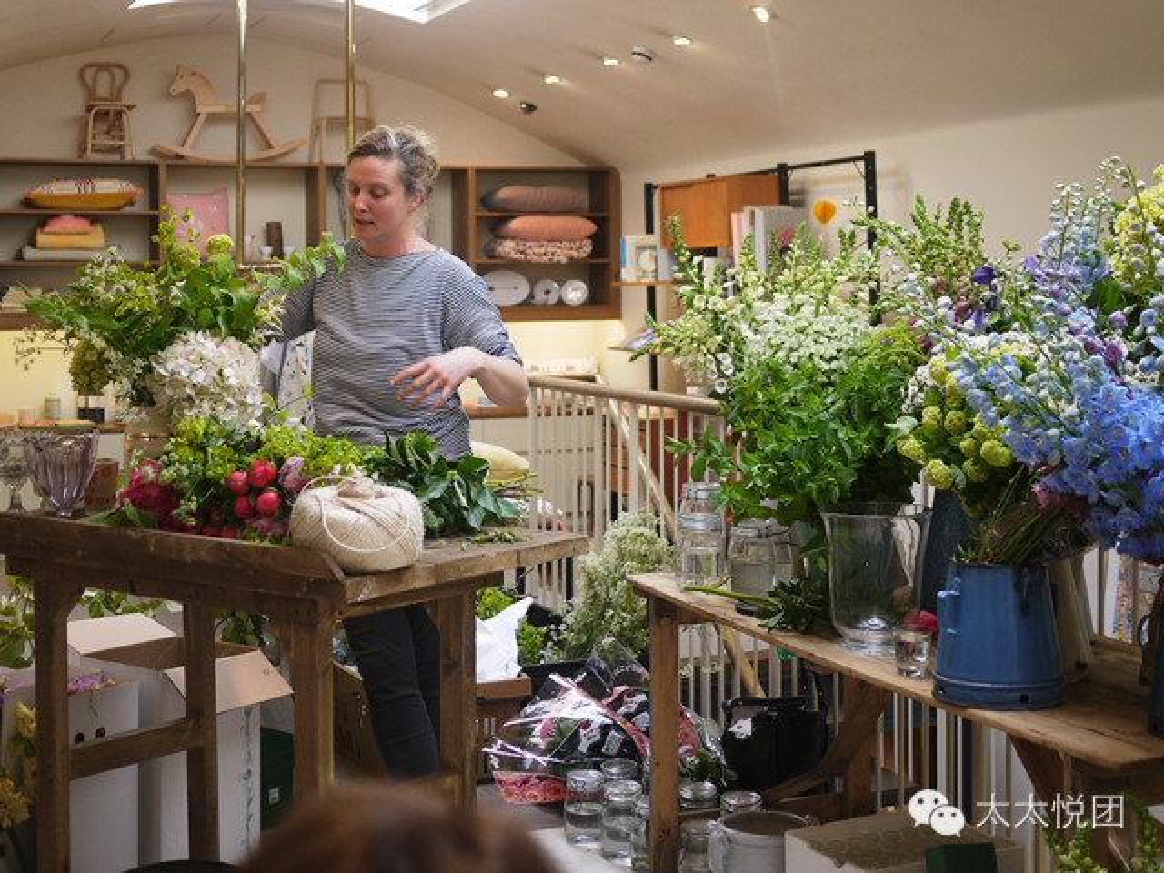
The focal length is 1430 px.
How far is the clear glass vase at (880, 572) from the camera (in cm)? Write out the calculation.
Edges: (875, 504), (875, 657)
Actual size: about 22.8 cm
Size in pixels = 657 - 504 = 153 px
Distance from the camera = focal length * actual size / size in pixels = 1430 * 22.8 / 153 = 213.1 cm
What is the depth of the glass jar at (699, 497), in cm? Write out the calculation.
Edges: (680, 492), (718, 492)
Actual size: about 7.4 cm
Size in pixels = 718 - 680 = 38 px
Distance from the camera = focal length * actual size / size in pixels = 1430 * 7.4 / 38 = 278.5 cm
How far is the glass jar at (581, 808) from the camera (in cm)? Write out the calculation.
Edges: (587, 768), (584, 846)
Actual size: about 16.7 cm
Size in pixels = sqrt((587 - 584)^2 + (846 - 768)^2) = 78 px
Distance from the camera = focal length * actual size / size in pixels = 1430 * 16.7 / 78 = 306.2 cm
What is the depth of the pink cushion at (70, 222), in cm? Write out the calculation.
Edges: (43, 226), (92, 226)
Actual size: about 26.4 cm
Size in pixels = 92 - 43 = 49 px
Distance from the camera = focal length * actual size / size in pixels = 1430 * 26.4 / 49 = 770.4 cm
